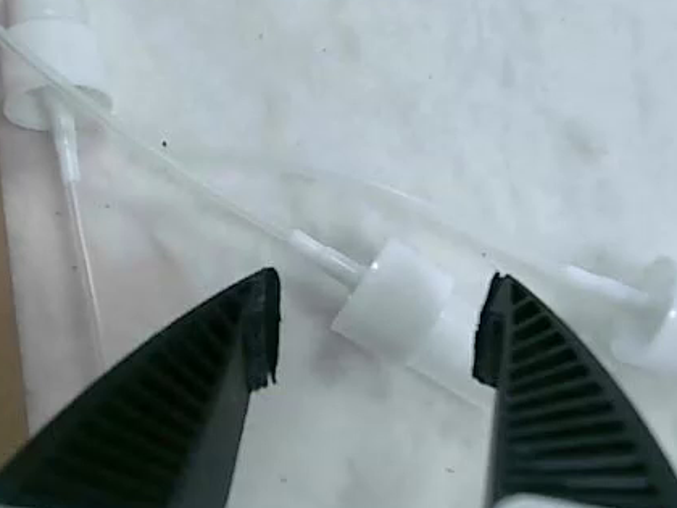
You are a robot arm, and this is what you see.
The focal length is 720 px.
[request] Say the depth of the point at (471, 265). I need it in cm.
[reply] Around 17.1 cm.
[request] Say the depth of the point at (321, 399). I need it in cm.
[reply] Around 16.7 cm.
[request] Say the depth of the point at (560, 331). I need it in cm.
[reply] Around 11.8 cm.
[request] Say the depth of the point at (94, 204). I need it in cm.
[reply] Around 17.6 cm.
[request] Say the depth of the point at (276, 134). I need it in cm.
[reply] Around 17.7 cm.
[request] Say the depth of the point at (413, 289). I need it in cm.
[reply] Around 15.0 cm.
